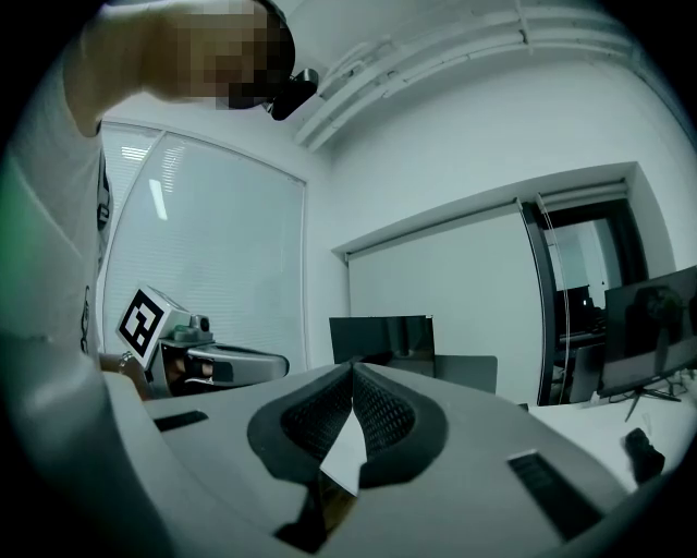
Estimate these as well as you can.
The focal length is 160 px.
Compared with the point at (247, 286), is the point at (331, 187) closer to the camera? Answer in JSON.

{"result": false}

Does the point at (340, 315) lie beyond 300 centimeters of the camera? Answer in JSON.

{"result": false}

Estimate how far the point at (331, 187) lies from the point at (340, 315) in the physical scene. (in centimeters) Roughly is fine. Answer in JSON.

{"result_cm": 129}

